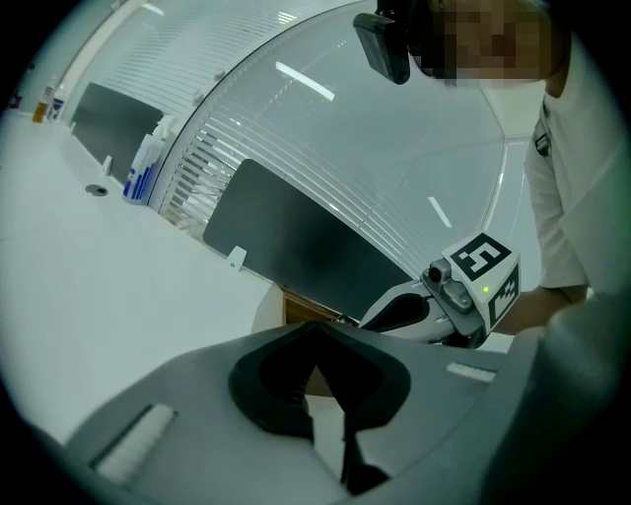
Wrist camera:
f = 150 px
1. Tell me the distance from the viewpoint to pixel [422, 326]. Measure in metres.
0.134 m.
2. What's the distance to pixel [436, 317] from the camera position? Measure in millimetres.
138 mm.
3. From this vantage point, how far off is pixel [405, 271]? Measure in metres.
0.585 m.
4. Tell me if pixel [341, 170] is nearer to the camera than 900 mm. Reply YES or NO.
YES.
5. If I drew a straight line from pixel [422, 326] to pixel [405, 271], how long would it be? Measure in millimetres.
525 mm.
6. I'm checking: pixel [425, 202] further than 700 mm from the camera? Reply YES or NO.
NO.
